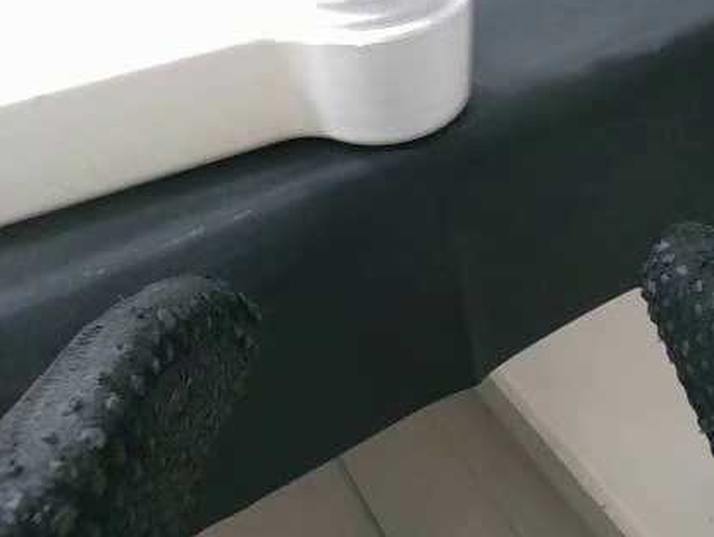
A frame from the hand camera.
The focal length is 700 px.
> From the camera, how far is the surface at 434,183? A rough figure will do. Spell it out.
Nine inches
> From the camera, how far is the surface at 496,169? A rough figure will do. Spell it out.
Nine inches
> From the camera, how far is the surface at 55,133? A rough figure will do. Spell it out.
Eight inches
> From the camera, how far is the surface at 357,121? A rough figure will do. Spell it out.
Nine inches
